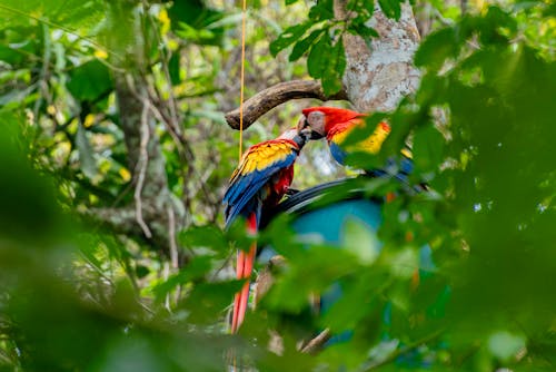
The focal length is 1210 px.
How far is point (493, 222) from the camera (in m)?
2.204
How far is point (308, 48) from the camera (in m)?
3.737
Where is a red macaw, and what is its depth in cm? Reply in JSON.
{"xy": [258, 195], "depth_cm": 423.8}
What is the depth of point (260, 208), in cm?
424.2
